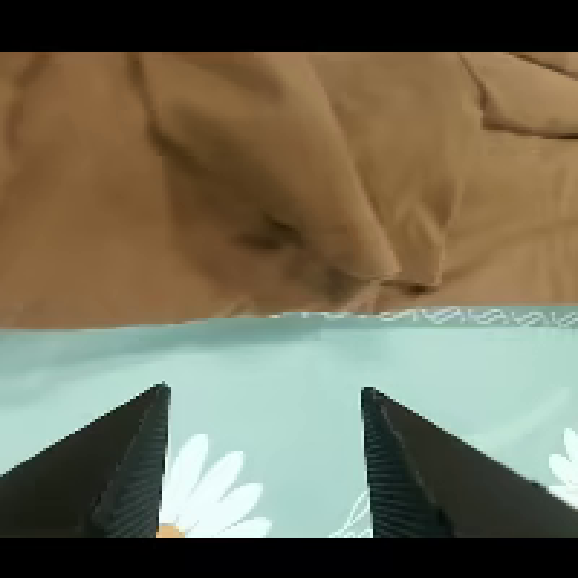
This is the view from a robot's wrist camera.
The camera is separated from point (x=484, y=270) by 391 mm.
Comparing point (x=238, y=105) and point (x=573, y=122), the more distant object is point (x=573, y=122).
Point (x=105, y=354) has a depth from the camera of 279 mm.
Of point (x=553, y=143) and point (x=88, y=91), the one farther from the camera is point (x=553, y=143).
